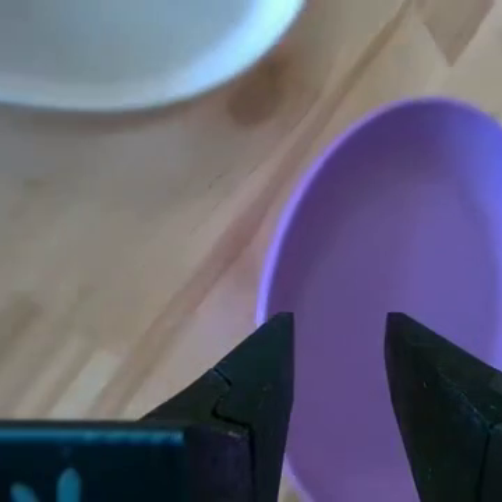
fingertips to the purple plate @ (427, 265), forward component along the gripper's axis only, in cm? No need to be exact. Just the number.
12

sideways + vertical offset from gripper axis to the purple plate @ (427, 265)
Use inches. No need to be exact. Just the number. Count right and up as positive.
2, -1

